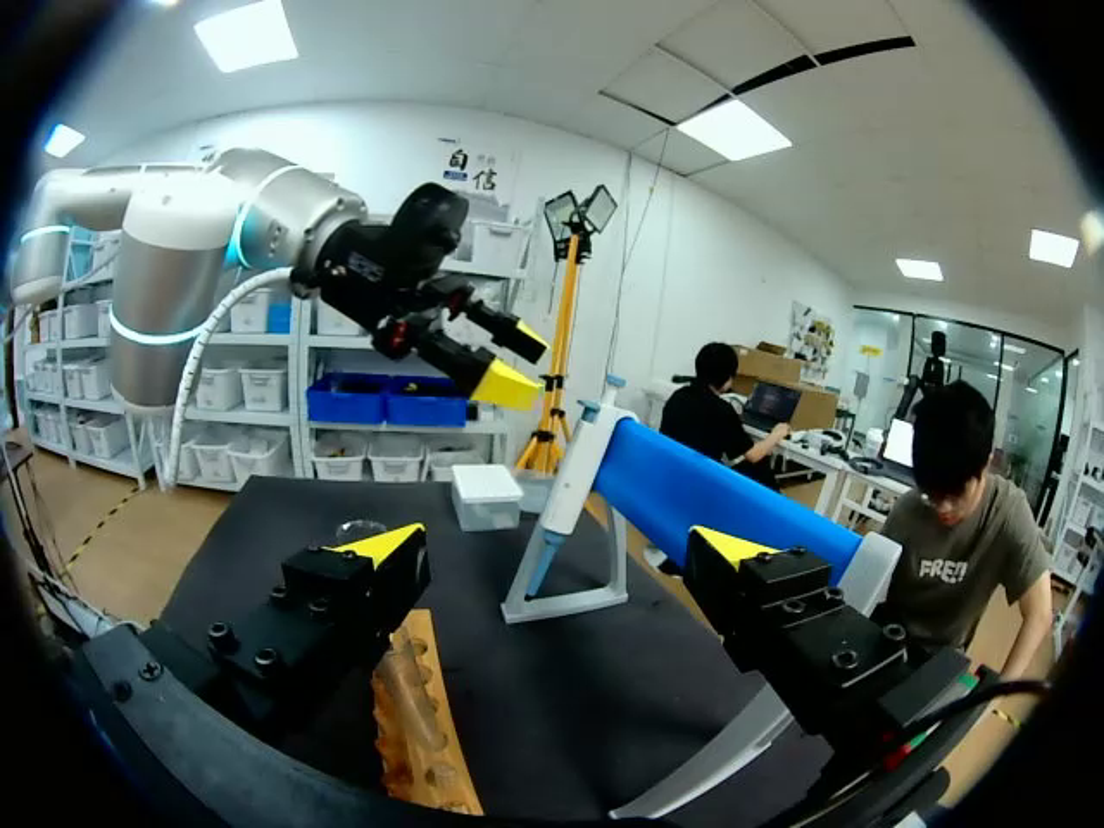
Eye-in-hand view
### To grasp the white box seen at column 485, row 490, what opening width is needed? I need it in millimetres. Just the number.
113

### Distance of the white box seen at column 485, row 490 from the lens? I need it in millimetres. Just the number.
575

